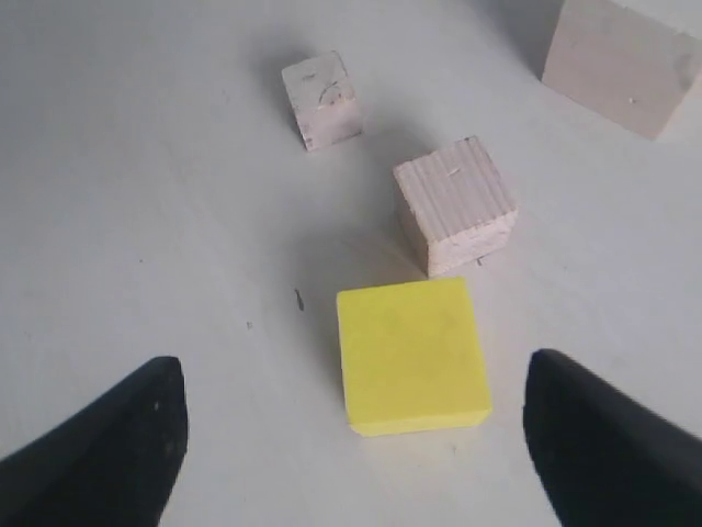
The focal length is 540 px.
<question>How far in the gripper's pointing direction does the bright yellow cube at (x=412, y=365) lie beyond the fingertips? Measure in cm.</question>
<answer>10 cm</answer>
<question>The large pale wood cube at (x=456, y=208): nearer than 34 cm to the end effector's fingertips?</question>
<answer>yes</answer>
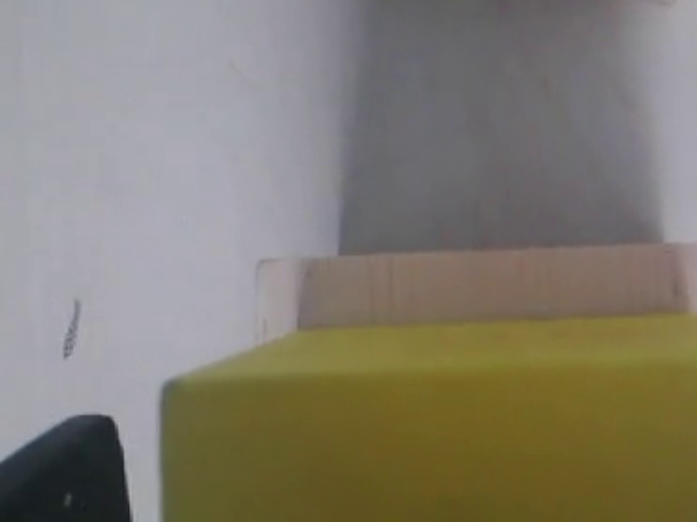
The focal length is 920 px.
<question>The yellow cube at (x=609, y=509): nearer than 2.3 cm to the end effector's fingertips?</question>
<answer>no</answer>
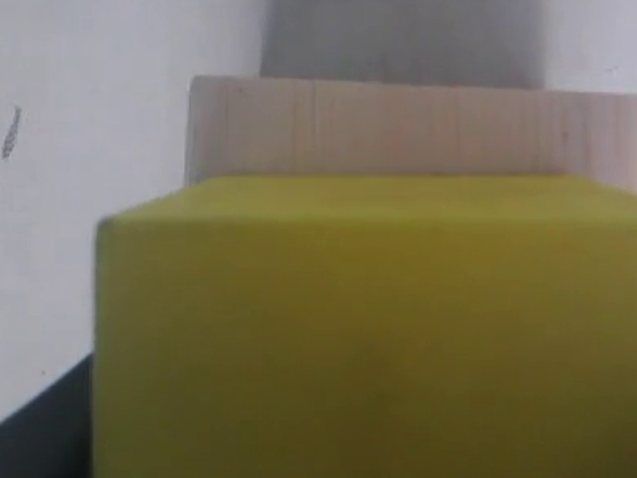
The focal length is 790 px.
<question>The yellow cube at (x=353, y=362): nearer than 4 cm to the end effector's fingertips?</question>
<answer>no</answer>
